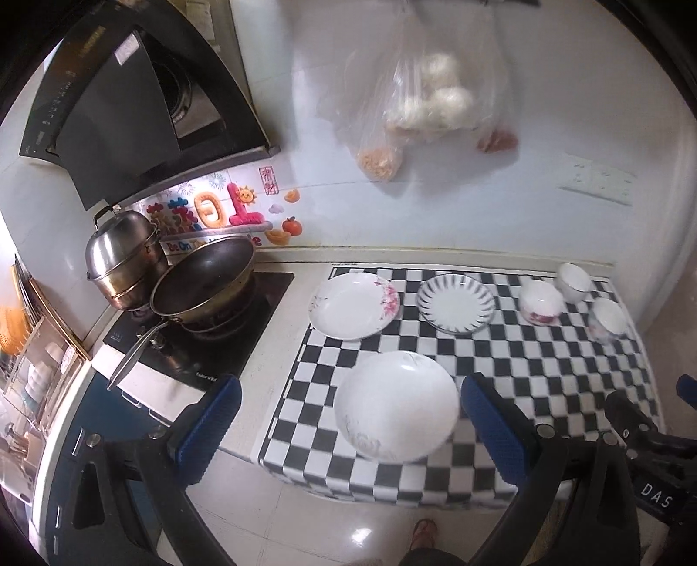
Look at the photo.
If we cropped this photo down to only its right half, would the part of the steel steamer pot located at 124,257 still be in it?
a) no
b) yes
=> a
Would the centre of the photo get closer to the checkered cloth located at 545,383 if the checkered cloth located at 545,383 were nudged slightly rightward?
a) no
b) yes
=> a
